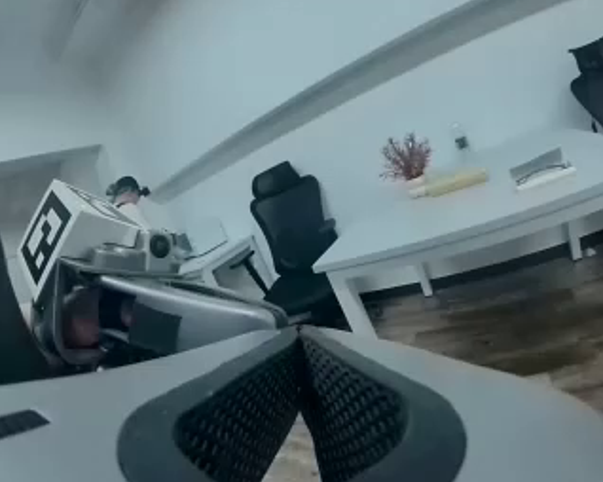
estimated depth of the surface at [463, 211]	73.6 centimetres
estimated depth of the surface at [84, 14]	161.3 centimetres
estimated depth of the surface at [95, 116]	232.7 centimetres
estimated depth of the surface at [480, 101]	123.7 centimetres
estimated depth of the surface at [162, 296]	13.7 centimetres
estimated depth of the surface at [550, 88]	104.1 centimetres
